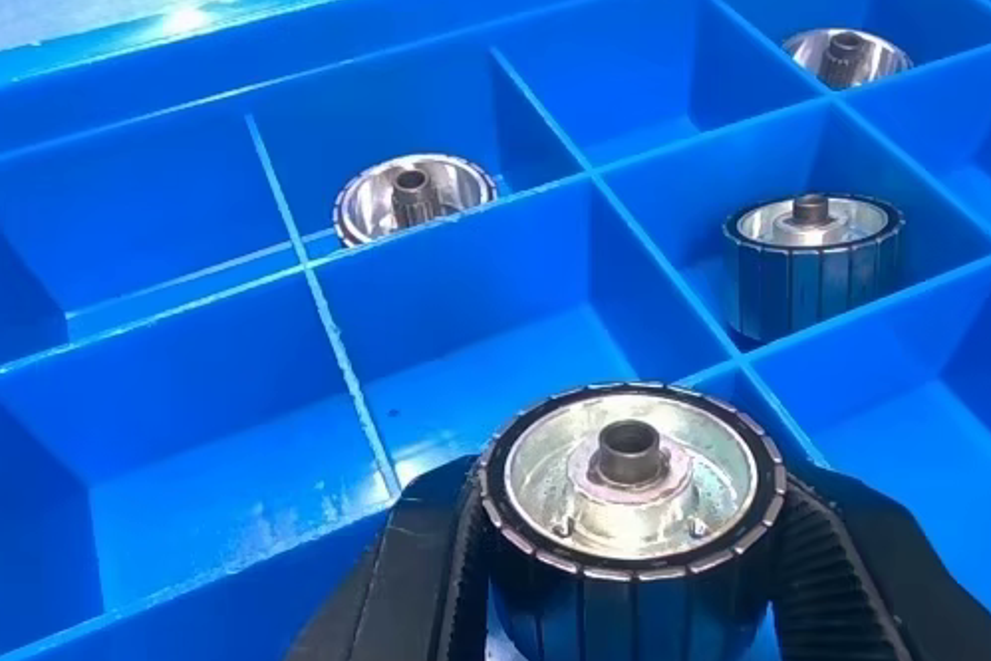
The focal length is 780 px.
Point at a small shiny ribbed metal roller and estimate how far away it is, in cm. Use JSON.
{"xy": [630, 493], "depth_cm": 8.6}
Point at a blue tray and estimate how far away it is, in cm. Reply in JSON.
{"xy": [201, 397], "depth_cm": 14.7}
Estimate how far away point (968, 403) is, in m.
0.156
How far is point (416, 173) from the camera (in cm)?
16.2
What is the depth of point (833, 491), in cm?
8.1
